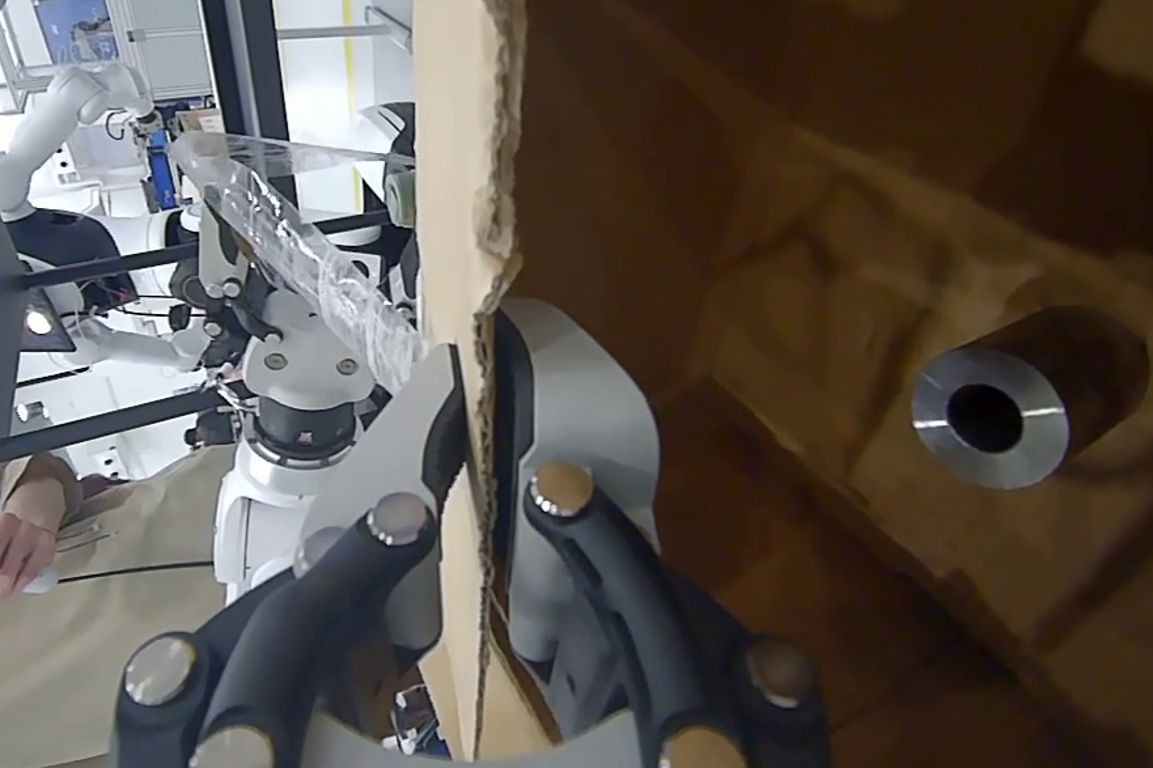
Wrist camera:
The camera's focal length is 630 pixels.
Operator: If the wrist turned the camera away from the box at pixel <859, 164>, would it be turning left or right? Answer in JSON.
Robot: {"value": "left"}
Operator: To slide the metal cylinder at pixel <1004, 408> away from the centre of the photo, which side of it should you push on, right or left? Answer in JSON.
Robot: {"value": "left"}
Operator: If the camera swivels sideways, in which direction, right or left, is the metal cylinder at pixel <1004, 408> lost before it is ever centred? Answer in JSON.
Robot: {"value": "left"}
